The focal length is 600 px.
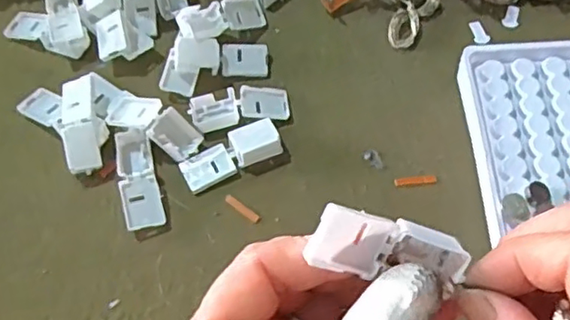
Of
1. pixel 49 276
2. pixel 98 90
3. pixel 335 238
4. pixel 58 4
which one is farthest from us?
pixel 58 4

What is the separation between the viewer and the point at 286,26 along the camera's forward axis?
375mm

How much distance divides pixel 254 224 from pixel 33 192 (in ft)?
0.399

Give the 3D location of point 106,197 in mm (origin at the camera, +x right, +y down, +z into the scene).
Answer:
(-95, 20, 321)

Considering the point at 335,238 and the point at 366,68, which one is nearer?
the point at 335,238

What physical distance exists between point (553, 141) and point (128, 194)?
0.215 m

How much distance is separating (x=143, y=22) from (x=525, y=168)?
0.777ft

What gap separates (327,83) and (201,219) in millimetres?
110

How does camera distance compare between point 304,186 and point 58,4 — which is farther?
point 58,4

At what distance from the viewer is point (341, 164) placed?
32.7cm

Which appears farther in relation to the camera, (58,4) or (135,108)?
(58,4)

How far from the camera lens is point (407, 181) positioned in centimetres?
32.0

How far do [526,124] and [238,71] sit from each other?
6.32 inches

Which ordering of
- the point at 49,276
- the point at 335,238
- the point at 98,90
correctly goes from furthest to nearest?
1. the point at 98,90
2. the point at 49,276
3. the point at 335,238

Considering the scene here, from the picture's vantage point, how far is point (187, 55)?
0.343 meters

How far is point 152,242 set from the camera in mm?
308

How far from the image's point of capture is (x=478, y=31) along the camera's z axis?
0.368 meters

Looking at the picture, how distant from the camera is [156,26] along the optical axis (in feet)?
1.224

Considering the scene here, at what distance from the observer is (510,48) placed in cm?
32.4

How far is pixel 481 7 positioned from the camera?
378mm

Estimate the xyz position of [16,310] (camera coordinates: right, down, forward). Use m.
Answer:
(-0.131, 0.074, 0.293)

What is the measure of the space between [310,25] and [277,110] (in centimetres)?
6.9

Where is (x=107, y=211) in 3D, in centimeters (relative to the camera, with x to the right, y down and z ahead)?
(-9.4, 2.7, 31.7)
